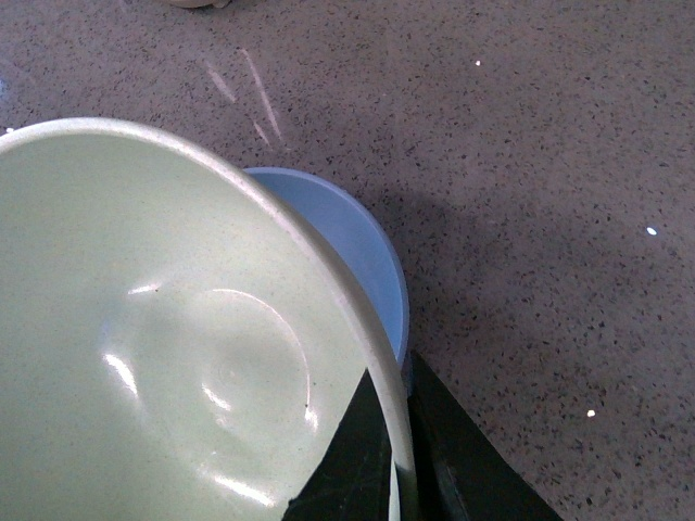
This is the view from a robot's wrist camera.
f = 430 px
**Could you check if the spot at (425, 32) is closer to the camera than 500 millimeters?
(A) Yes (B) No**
A

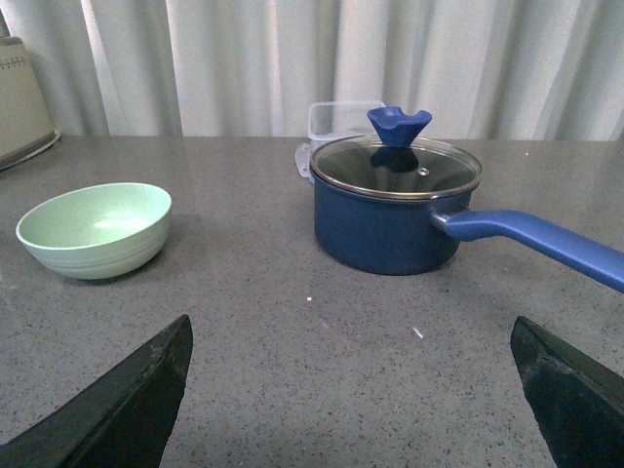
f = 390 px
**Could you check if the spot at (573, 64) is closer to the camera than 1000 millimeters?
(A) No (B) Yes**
B

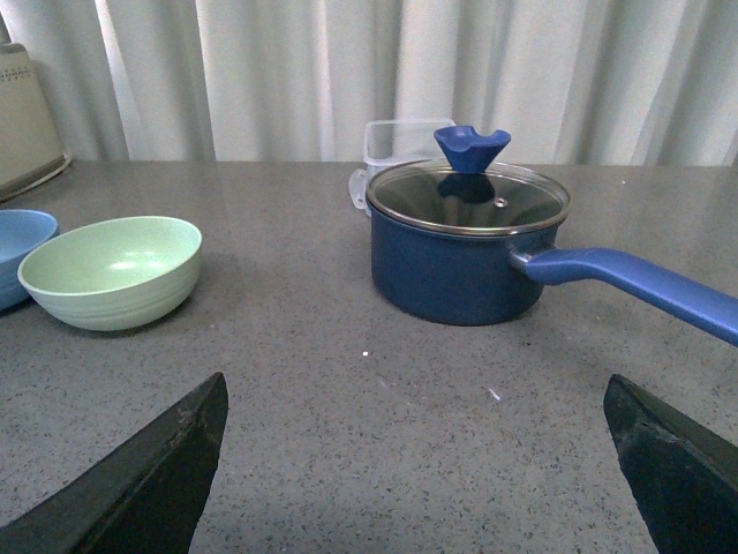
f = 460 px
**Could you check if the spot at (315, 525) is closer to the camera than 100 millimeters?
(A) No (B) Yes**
A

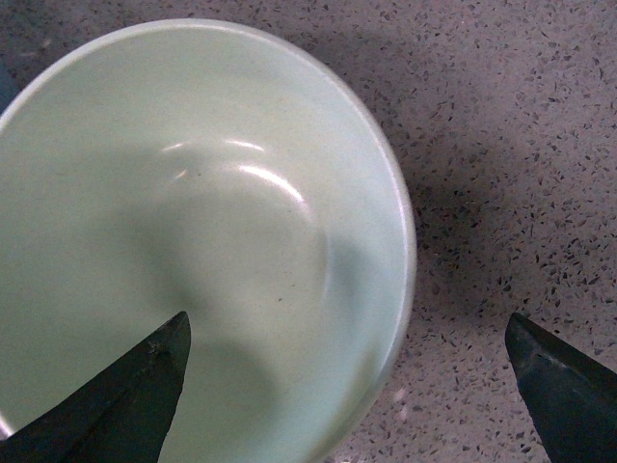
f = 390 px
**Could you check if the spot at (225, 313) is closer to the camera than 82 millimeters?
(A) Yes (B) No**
B

